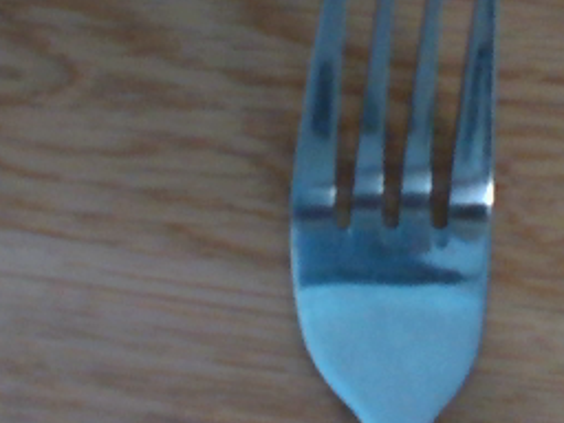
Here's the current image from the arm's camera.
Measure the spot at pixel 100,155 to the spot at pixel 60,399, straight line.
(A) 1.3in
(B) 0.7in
(A)
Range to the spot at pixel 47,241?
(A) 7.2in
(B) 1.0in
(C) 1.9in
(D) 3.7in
(A)
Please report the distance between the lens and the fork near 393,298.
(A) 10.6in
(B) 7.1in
(B)
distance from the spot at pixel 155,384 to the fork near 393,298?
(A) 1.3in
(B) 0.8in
(A)
